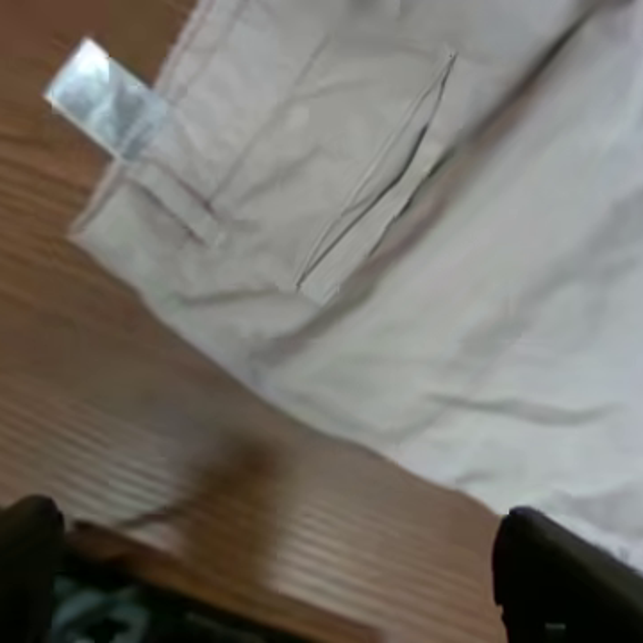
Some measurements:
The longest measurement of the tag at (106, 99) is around 5.4 cm.
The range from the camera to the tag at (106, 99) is 29.3 cm.
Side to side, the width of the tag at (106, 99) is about 3.8 cm.
